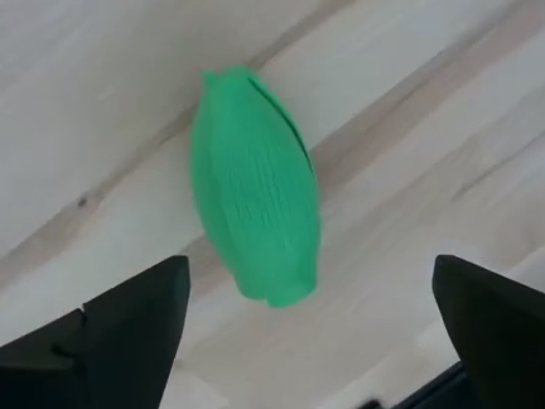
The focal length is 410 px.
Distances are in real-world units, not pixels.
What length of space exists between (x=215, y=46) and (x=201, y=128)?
38 mm

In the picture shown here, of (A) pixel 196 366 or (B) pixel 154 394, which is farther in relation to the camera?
(A) pixel 196 366

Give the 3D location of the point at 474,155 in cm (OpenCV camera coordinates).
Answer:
(10.2, -2.5, 20.4)

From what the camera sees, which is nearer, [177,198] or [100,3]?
[100,3]

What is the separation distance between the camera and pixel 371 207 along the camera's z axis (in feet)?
0.660

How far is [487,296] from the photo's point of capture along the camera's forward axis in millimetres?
83

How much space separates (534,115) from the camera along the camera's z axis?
203mm

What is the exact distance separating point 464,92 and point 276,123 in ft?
0.336

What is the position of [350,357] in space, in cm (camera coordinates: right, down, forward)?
(4.5, 8.9, 23.7)

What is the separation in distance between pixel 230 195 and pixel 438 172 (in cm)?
11.8

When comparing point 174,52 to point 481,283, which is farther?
point 174,52

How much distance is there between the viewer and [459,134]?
197mm

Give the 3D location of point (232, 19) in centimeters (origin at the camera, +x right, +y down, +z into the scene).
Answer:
(-1.5, -7.0, 15.5)

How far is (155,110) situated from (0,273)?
0.311ft

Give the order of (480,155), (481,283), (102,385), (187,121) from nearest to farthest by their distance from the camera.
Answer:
1. (102,385)
2. (481,283)
3. (187,121)
4. (480,155)

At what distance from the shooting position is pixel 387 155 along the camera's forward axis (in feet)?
0.631

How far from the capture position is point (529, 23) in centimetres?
18.3

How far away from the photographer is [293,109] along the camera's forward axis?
174 millimetres

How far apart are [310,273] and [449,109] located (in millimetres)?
104

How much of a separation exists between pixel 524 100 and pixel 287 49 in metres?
0.124

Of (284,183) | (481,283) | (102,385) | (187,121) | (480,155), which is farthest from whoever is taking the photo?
(480,155)

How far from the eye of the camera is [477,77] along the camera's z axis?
0.615 feet

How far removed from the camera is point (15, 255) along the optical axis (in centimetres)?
16.9
